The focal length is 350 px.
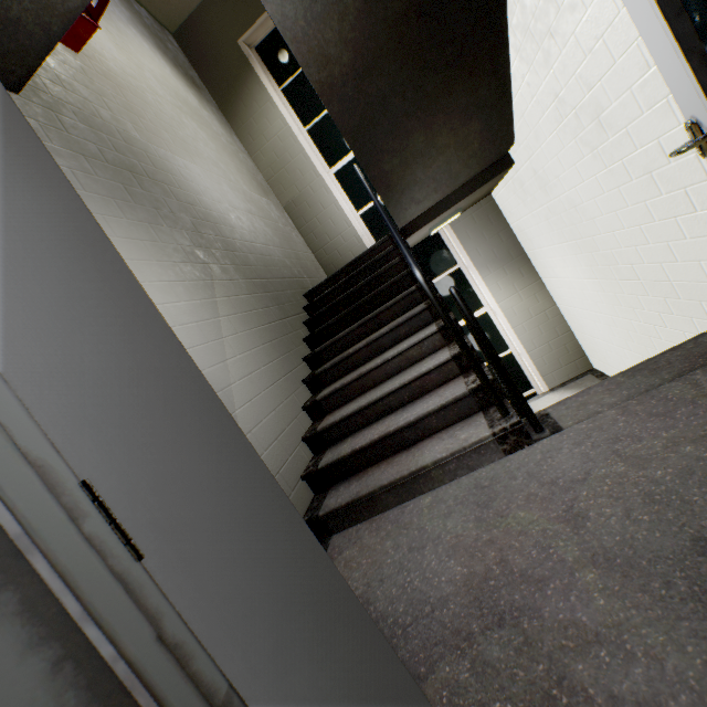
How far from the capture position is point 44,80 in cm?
246

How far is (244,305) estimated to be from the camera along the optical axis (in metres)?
3.21

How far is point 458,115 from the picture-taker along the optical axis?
330cm

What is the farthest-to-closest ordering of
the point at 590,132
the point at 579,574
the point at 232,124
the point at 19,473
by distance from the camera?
1. the point at 232,124
2. the point at 590,132
3. the point at 579,574
4. the point at 19,473

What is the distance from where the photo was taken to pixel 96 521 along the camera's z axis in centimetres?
60

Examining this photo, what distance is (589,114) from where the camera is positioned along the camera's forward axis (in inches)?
98.7

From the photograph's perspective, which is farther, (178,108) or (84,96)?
(178,108)

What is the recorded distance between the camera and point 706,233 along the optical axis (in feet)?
7.06

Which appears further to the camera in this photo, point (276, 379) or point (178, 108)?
point (178, 108)

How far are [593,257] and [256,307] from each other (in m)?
3.49

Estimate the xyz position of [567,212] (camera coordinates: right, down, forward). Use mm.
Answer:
(2211, -1457, 3656)

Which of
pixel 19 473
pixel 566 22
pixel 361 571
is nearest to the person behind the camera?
pixel 19 473

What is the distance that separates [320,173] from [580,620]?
650 centimetres

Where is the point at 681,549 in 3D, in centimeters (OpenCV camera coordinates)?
(96, 57, 104)

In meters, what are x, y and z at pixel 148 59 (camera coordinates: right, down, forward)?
(-2.60, -3.73, 4.48)

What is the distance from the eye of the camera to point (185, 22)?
6023 mm

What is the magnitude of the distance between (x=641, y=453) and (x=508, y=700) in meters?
1.03

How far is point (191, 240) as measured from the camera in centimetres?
302

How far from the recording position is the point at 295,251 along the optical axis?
18.2 ft

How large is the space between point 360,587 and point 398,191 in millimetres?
3584

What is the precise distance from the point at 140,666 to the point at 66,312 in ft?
2.15

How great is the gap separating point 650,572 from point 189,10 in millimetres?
8766
